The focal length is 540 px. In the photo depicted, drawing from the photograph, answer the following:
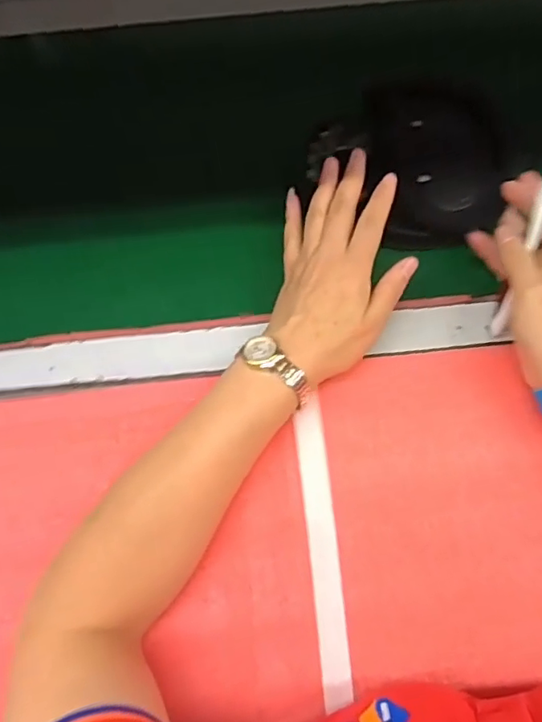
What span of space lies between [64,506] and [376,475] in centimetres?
22.9

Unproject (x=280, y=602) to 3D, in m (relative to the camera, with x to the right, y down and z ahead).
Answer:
(0.007, 0.168, 0.367)

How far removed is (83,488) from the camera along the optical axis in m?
0.414

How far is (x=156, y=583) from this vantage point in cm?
33.4

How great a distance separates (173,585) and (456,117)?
40.6cm

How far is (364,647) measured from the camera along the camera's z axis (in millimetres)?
351

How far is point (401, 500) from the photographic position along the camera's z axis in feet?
1.234

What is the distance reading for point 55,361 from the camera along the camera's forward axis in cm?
46.3

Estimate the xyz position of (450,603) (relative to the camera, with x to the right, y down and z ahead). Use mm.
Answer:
(124, 168, 352)

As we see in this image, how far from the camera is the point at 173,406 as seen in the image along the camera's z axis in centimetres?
42.4

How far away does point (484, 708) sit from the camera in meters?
0.281

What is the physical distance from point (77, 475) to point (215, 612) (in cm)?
14.3

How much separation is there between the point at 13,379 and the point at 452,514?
356mm

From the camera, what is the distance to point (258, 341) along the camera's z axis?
0.374 metres

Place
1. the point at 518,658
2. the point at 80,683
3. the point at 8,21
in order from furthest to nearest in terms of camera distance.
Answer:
the point at 8,21 > the point at 518,658 > the point at 80,683

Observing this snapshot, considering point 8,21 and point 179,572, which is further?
point 8,21

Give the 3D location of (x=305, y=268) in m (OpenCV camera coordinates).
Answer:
(0.026, -0.065, 0.392)

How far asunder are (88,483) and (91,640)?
129 millimetres

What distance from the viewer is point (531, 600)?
1.133 feet

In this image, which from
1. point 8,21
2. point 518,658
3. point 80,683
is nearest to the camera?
point 80,683

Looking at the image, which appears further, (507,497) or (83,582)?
(507,497)

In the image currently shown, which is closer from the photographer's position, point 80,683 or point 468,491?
point 80,683
